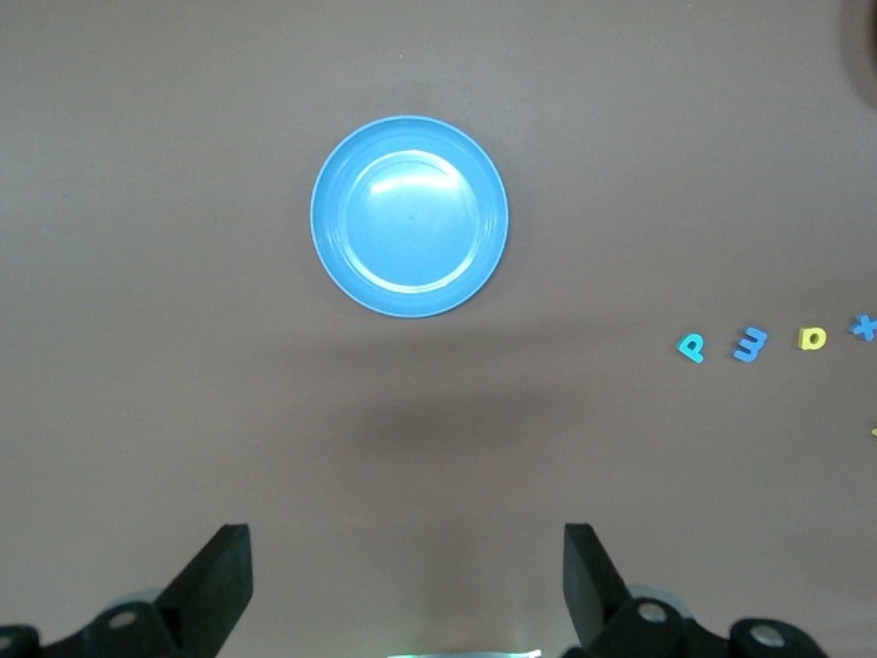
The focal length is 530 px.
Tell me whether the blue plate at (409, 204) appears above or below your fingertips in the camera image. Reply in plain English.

The blue plate at (409, 204) appears above the fingertips in the camera image.

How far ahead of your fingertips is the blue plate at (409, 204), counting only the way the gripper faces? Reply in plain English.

Something like 39.5 centimeters.

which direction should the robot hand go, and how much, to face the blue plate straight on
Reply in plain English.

Roughly 2.5 centimeters left and 16.1 centimeters up.

